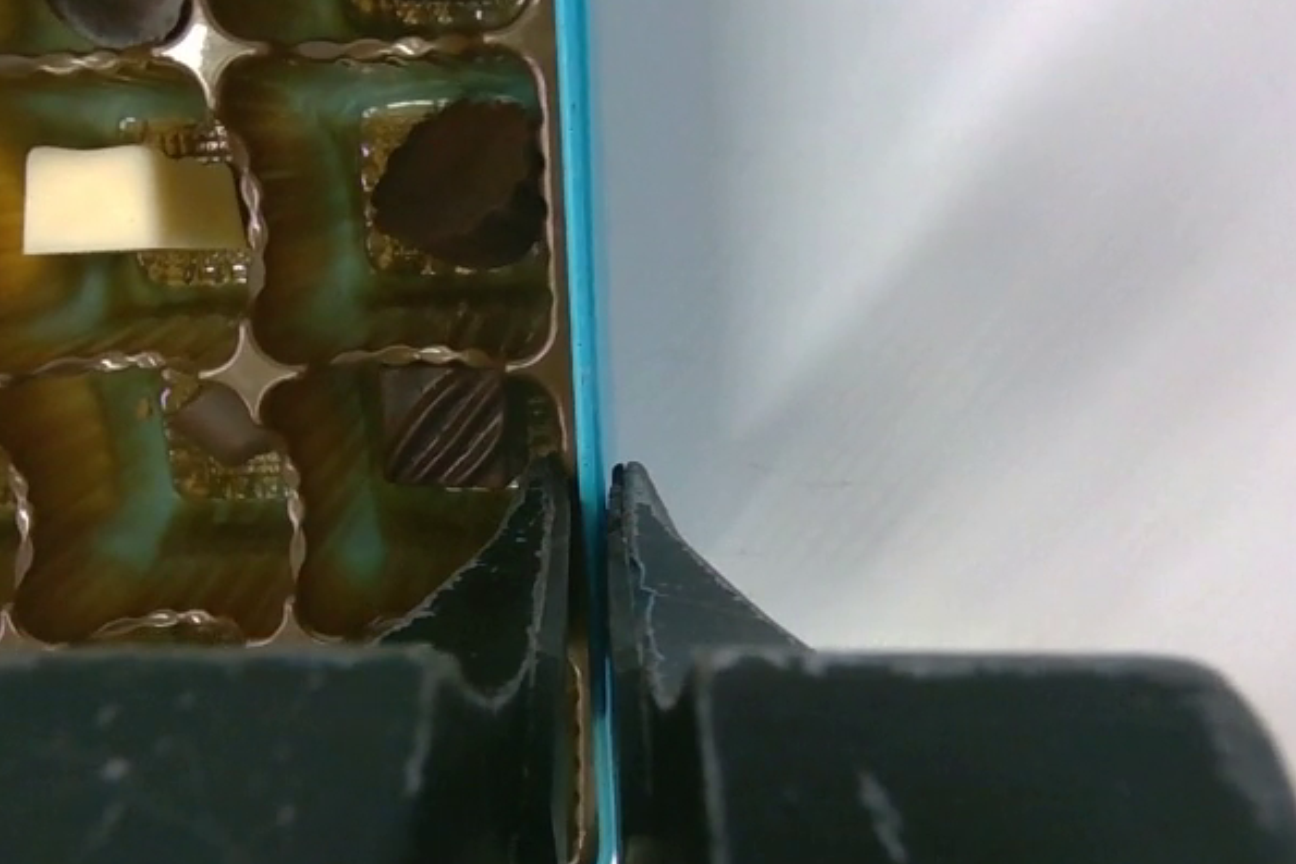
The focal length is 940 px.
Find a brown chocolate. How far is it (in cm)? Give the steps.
Location: (443, 401)
Edges: (382, 426), (506, 426)
Apparent span = 506 - 382 = 124 px
Physical span ≈ 2.1 cm
Depth = focal length · physical span / apparent span = 940 · 2.1 / 124 = 15.9 cm
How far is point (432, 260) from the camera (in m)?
0.157
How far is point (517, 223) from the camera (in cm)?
15.5
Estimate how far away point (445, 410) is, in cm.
15.7
